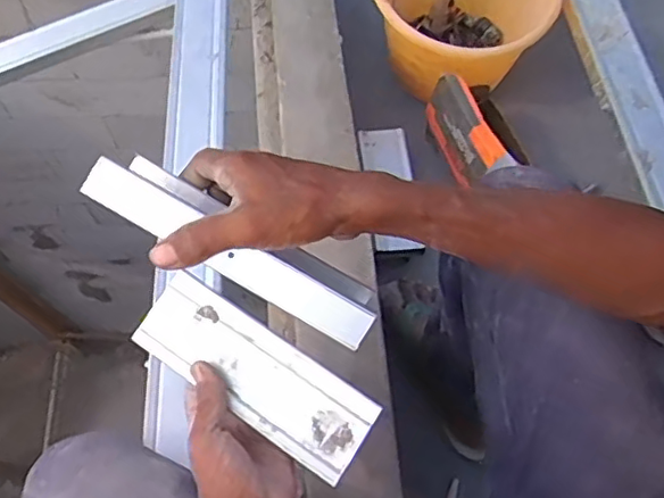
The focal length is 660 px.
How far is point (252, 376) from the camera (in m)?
0.55
